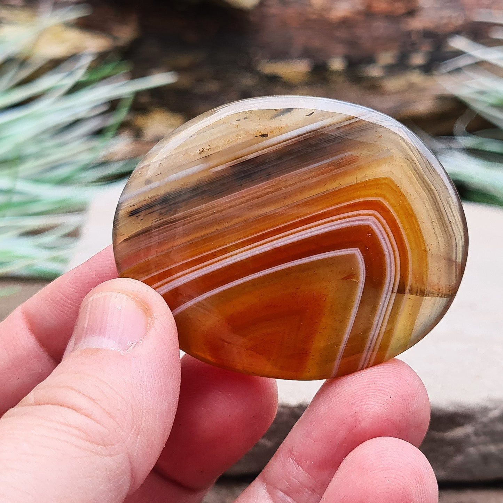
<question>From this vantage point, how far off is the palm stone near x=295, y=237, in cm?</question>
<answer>13.7 cm</answer>
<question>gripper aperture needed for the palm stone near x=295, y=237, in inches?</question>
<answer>2.0 in</answer>
